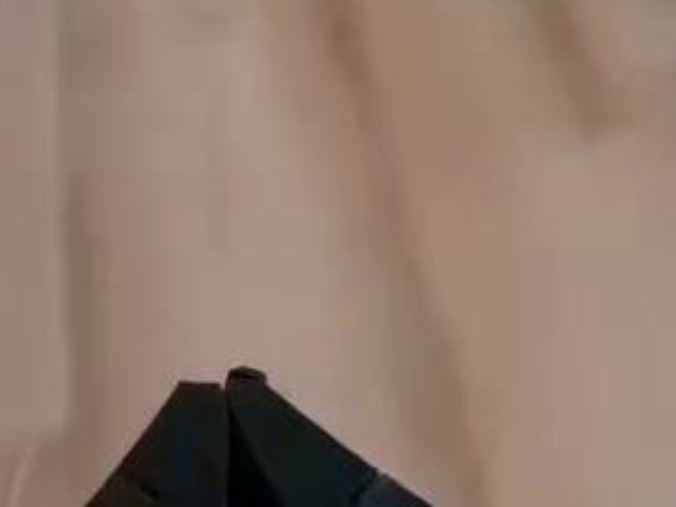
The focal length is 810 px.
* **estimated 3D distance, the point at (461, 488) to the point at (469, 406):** 29 mm
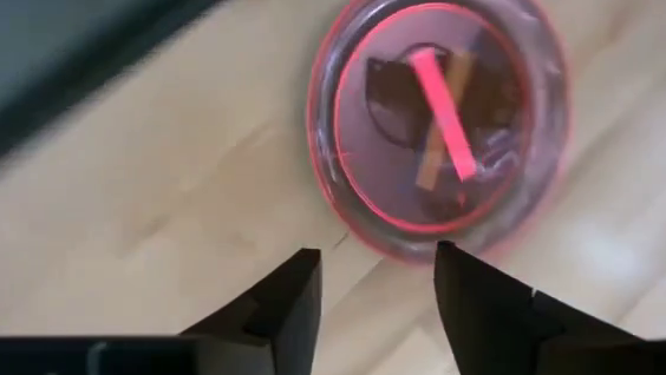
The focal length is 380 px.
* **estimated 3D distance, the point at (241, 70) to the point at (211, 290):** 107 mm
